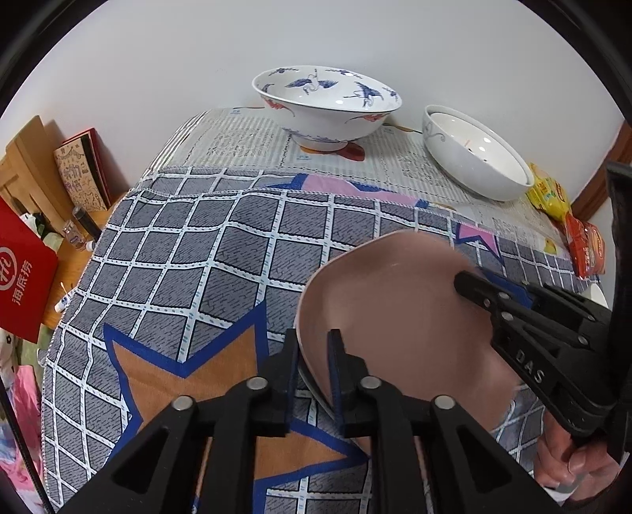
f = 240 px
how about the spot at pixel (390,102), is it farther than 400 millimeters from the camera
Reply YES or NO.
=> NO
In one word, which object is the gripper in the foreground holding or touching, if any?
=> Plate
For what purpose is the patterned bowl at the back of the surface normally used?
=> The bowl is normally used for holding or serving food.
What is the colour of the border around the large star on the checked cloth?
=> The border around the large star is blue.
